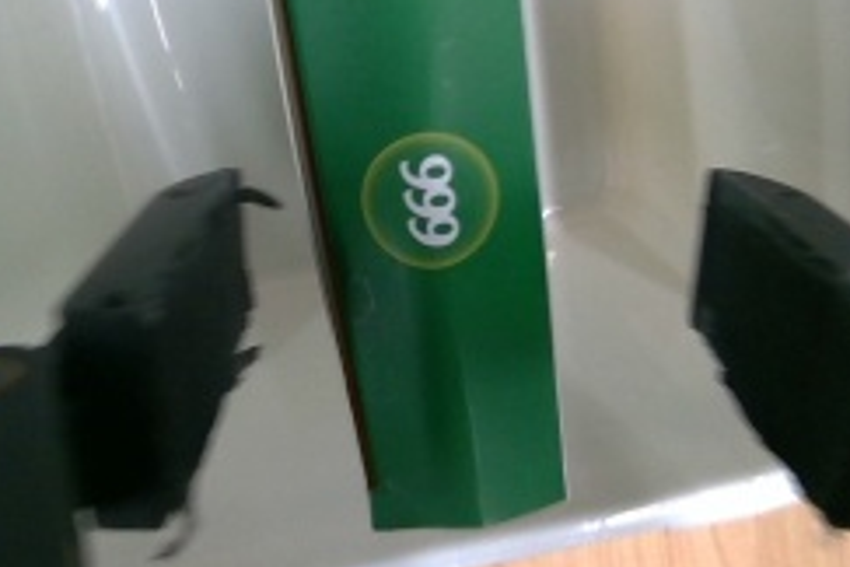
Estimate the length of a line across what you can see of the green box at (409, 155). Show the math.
Real size: about 2.8 cm
Endpoints: (304, 166), (533, 143)
Apparent size = sqrt((533 - 304)^2 + (166 - 143)^2) = 230 px
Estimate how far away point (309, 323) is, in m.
0.245
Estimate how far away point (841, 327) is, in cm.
7.2
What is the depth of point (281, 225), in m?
0.236
